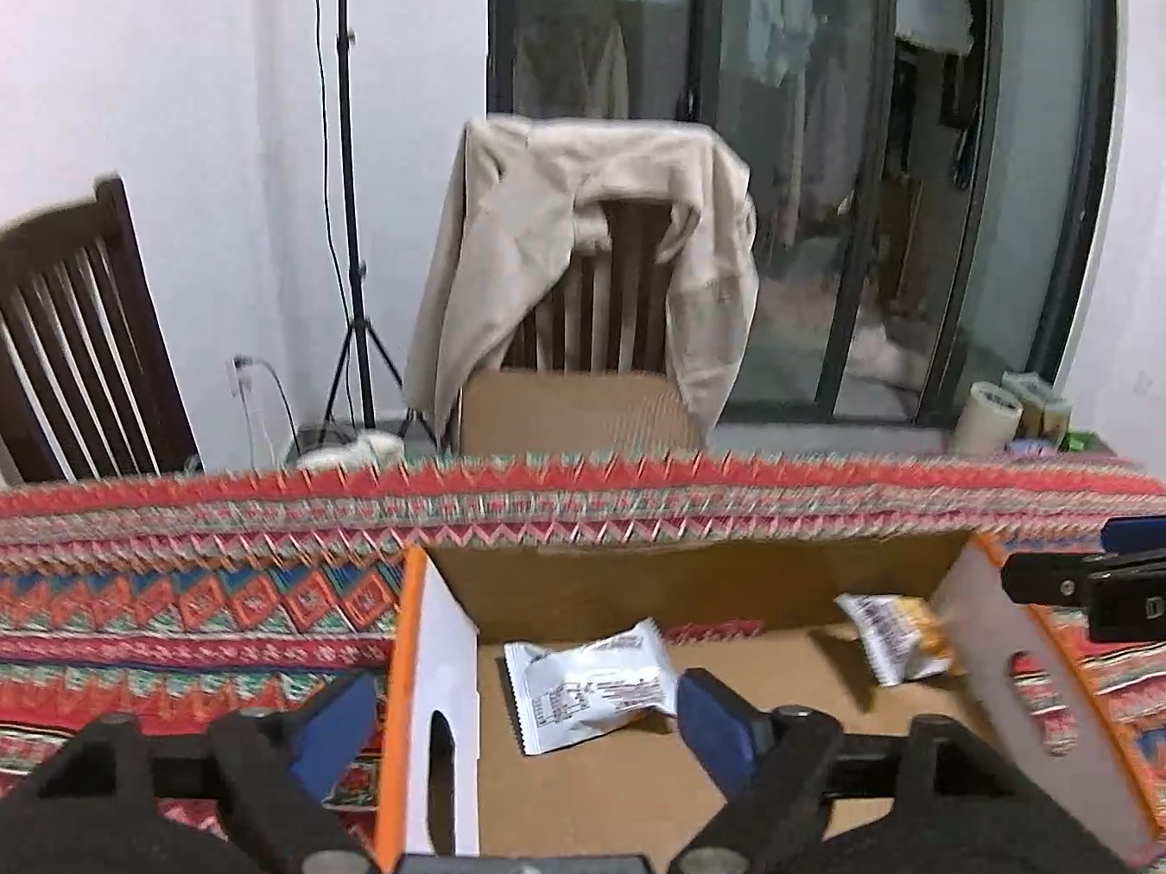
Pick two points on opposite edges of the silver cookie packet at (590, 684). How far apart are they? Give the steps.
Physical size ~ 8.0 cm
Edge pixels: (514, 700), (672, 668)
Size in the image = sqrt((672 - 514)**2 + (700 - 668)**2) = 161 px
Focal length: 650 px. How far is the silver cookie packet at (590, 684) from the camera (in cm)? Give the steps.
Distance = focal length * physical size / size in the image = 650 * 8.0 / 161 = 32.3 cm
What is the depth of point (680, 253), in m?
1.01
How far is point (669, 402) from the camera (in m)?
1.06
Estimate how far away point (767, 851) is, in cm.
6.2
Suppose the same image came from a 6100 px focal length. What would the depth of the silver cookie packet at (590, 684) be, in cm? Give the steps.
Distance = focal length * physical size / size in the image = 6100 * 8.0 / 161 = 303.1 cm
